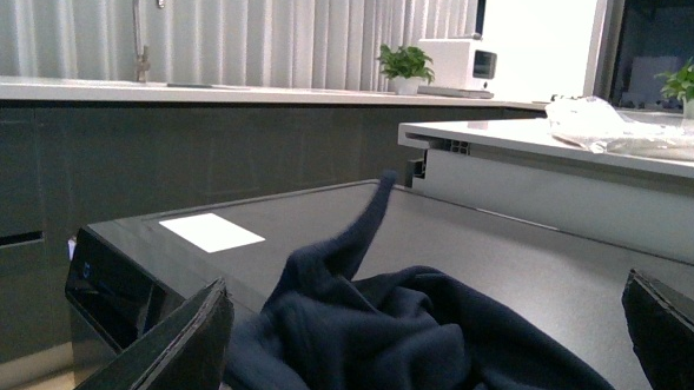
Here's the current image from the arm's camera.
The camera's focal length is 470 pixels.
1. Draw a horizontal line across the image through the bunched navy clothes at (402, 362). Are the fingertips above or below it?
above
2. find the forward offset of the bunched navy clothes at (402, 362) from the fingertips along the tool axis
65 millimetres
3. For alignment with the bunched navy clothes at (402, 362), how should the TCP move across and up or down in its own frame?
3 millimetres to the right / 106 millimetres down
